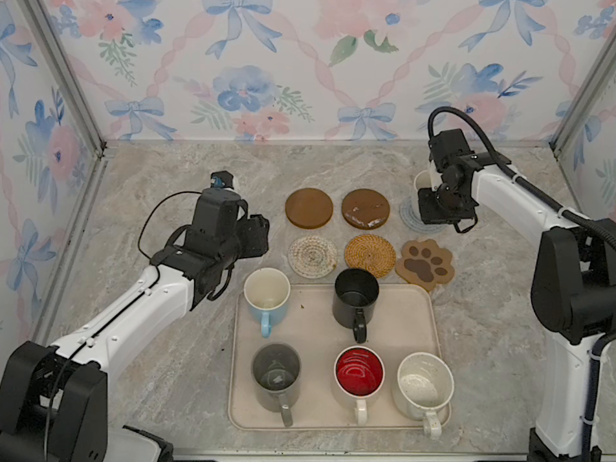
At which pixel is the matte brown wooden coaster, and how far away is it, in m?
(308, 207), 1.103 m
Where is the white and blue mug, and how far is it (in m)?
(267, 290), 0.879 m
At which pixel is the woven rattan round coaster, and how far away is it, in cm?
(374, 253), 102.7 cm
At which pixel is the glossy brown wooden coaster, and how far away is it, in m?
(364, 209), 1.096 m
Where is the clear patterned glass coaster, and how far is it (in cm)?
(312, 256), 101.4 cm
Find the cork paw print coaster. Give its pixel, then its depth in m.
(422, 264), 1.010 m
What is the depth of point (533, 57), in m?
1.07
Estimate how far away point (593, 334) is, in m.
0.58
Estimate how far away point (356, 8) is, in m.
0.99
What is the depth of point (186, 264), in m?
0.62
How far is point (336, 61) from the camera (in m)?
1.08
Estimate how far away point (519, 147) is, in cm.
122.8
